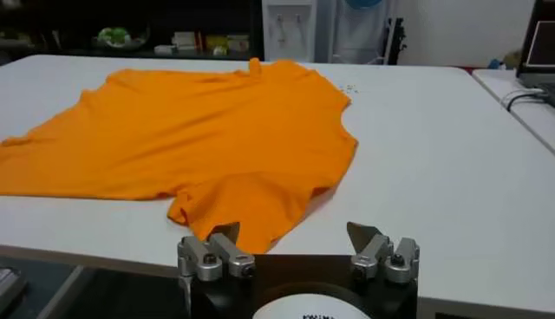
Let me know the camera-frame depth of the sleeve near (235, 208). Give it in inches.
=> That's 13.1 in.
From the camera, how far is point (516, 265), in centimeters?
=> The depth is 27.1 cm.
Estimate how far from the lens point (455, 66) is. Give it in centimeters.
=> Somewhere near 195.8 cm.
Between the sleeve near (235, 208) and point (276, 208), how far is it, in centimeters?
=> approx 4.8 cm
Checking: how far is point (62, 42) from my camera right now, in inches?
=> Point (62, 42) sits about 77.9 in away.
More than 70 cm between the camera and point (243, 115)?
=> No
